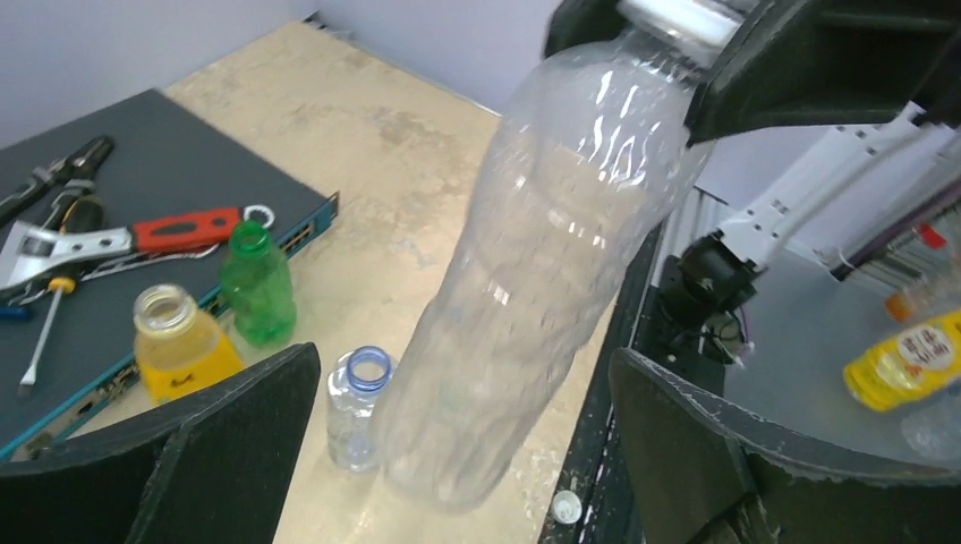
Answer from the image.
Hey, is the large bottle at x=532, y=261 within 2.1 inches of your fingertips right now?
A) No
B) Yes
B
